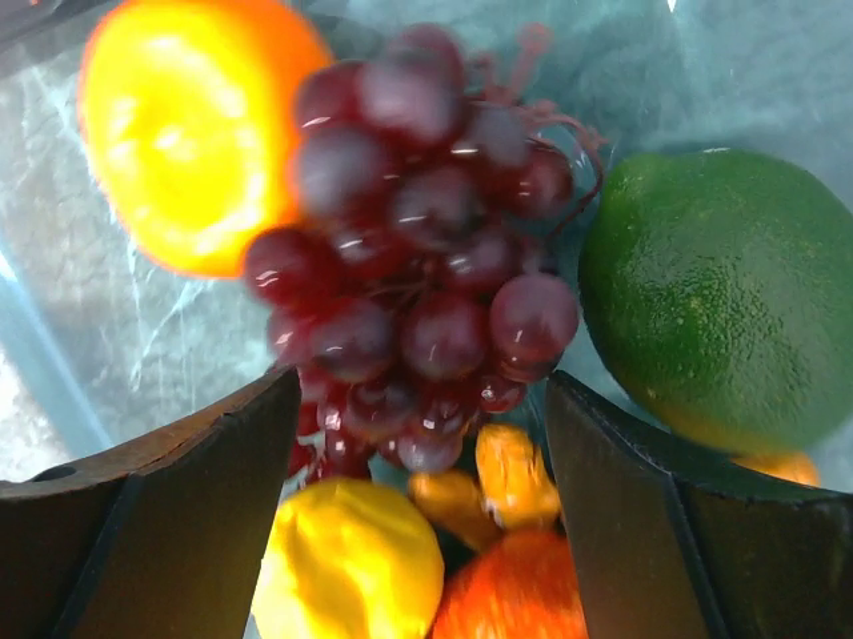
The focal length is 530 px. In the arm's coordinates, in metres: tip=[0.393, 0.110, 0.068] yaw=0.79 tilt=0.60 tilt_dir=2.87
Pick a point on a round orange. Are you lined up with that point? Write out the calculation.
Round orange: at (191, 80)
Where the gripper would land, going straight down: (418, 381)
Gap right in the image ≈ -0.060 m
Gap up in the image ≈ 0.080 m
Image right, in the arm's axes = (cos(yaw), sin(yaw)) = (cos(0.79), sin(0.79)) = (0.704, 0.710)
Image up, in the arm's axes = (-sin(yaw), cos(yaw)) = (-0.710, 0.704)
Move = gap right × image right + gap up × image up = -0.060 × (0.704, 0.710) + 0.080 × (-0.710, 0.704) = (-0.099, 0.014) m
New position = tip + move = (0.393, 0.110) + (-0.099, 0.014) = (0.294, 0.124) m
Length of the move = √((-0.099)² + 0.014²) = 0.100 m
Lined up (within 0.02 m)? 0.100 ≥ 0.02, so no
